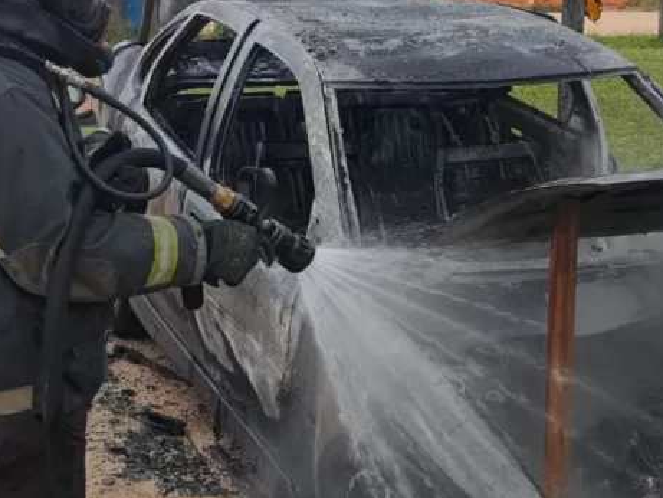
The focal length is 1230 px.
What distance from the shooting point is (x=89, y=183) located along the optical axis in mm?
2532

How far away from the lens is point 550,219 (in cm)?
295

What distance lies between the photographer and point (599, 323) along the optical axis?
3504mm

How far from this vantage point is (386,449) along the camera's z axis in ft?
9.71

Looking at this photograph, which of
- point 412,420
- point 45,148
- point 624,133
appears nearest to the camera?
point 45,148

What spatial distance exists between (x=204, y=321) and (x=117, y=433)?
71 centimetres

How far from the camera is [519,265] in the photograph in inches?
139

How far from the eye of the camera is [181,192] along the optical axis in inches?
169

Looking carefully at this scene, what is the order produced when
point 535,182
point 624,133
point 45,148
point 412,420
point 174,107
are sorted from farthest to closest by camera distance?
point 624,133
point 174,107
point 535,182
point 412,420
point 45,148

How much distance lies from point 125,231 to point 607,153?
2.53 meters

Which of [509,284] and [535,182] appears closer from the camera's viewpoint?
[509,284]

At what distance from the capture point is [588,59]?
4.07 m

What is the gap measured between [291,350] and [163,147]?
39.3 inches

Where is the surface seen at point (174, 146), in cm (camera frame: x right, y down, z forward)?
(-55, -36, 435)

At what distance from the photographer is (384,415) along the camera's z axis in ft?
9.87

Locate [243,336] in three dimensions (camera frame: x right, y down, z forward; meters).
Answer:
(-0.27, 0.26, 3.84)

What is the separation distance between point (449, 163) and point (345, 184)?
997 millimetres

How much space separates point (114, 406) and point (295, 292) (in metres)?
1.75

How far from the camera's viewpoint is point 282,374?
350 cm

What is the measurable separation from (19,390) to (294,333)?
3.14 feet

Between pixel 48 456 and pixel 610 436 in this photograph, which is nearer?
pixel 48 456

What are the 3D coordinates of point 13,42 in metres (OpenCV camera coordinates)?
(-0.66, -0.43, 2.62)
